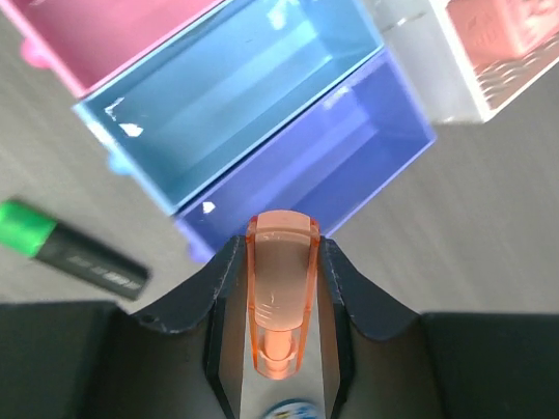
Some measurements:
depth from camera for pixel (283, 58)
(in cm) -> 29.9
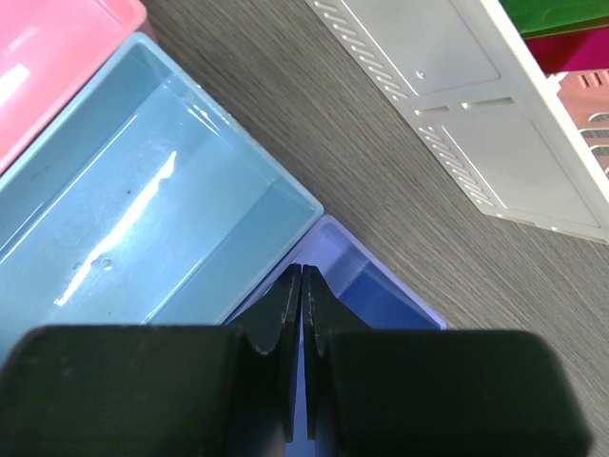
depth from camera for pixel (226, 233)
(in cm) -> 18.5
